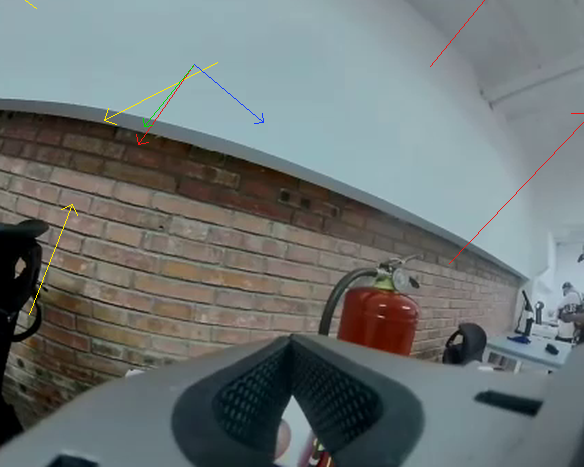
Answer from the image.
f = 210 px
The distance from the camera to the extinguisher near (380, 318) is two hundred eighty-three millimetres.
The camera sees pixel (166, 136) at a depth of four hundred eighty-one millimetres.
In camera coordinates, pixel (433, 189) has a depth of seven hundred fifty-nine millimetres.
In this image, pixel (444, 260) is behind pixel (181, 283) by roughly four hundred seventy-four millimetres.
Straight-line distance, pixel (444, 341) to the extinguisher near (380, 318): one thousand two hundred thirty-eight millimetres.
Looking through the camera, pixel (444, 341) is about one thousand thirty-seven millimetres away.
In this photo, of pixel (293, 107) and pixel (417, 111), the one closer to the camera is pixel (293, 107).
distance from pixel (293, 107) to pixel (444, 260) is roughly one thousand one hundred eleven millimetres
